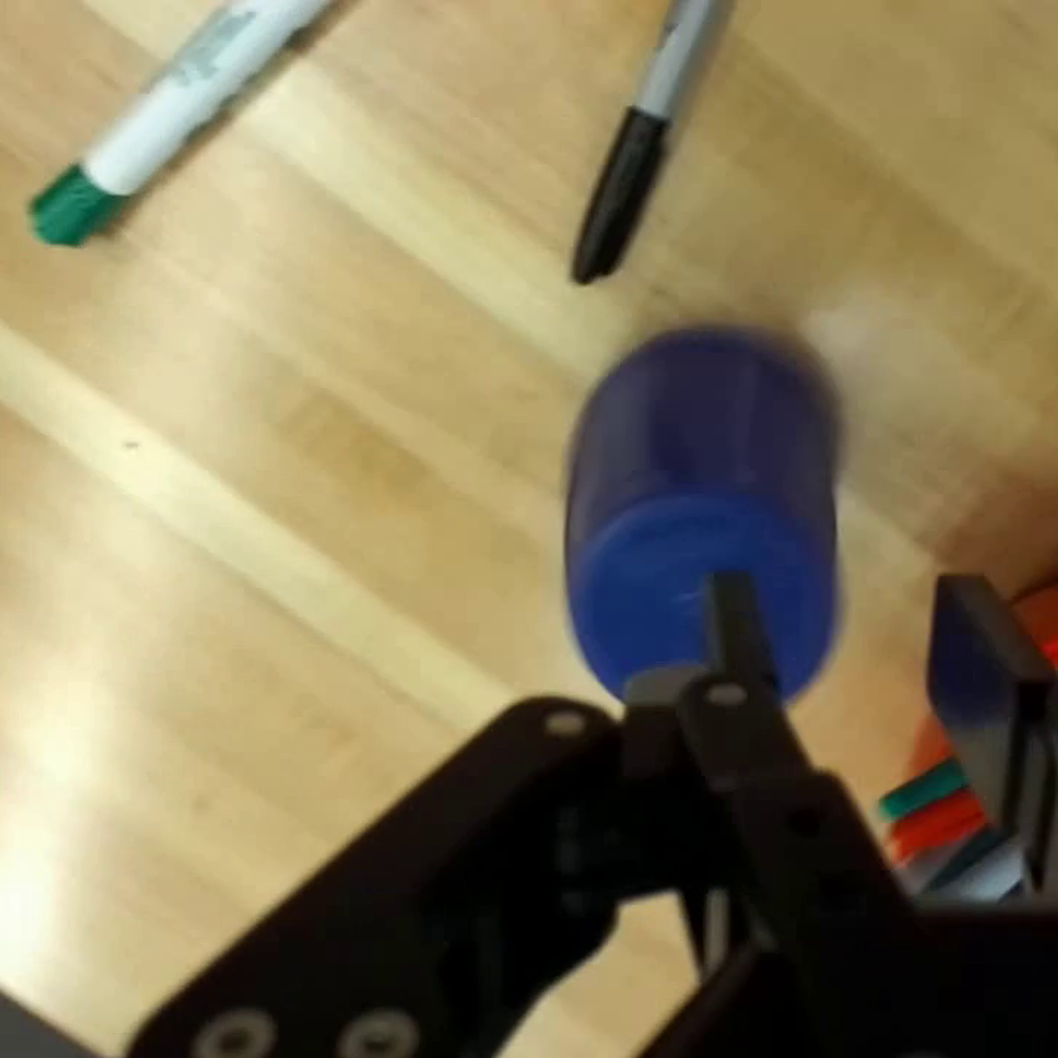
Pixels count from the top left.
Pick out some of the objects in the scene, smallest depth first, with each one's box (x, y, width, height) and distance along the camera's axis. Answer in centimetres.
blue cup: [566, 329, 273, 372]; 25.1 cm
marker in container: [31, 0, 301, 245]; 29.4 cm
black marker: [573, 0, 156, 285]; 29.4 cm

